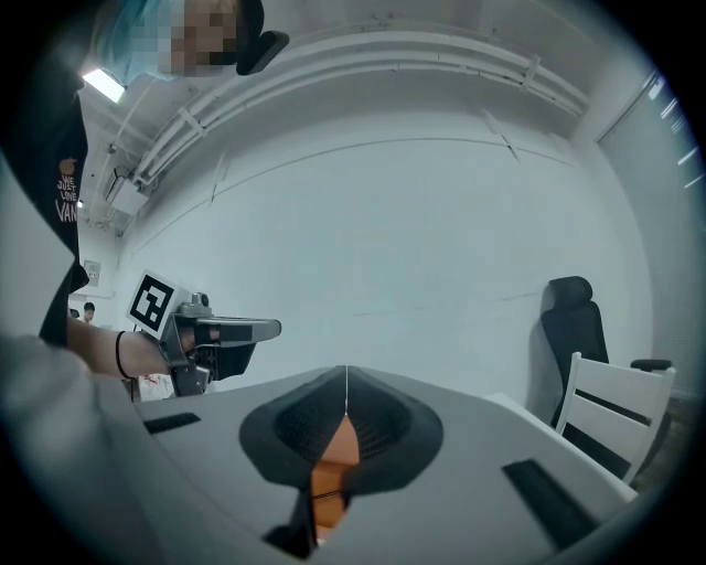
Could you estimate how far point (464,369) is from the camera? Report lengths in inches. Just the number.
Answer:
25.4
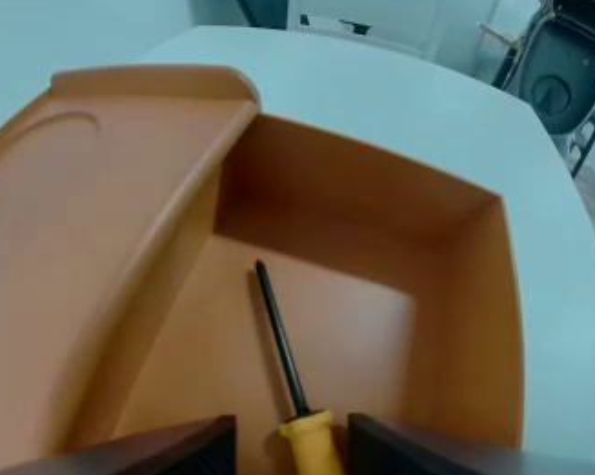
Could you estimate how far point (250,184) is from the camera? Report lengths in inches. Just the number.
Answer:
6.4
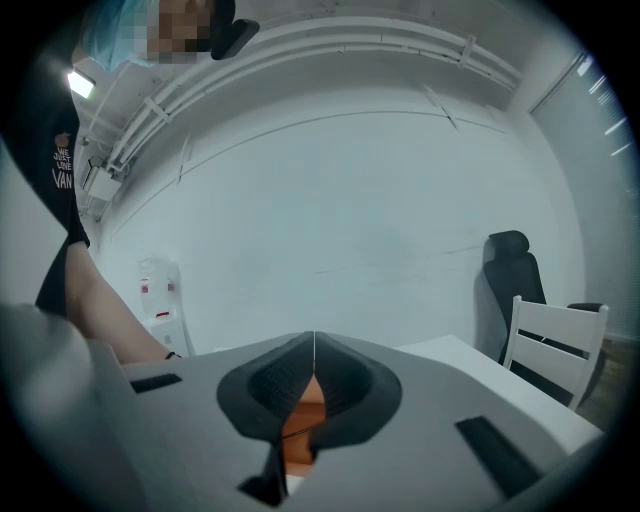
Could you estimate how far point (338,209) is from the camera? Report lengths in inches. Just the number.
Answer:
31.4
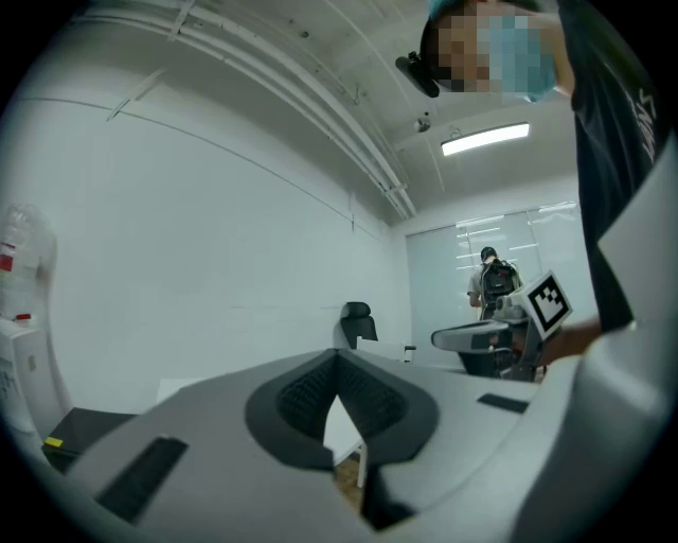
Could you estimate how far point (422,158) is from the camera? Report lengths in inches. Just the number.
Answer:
92.5
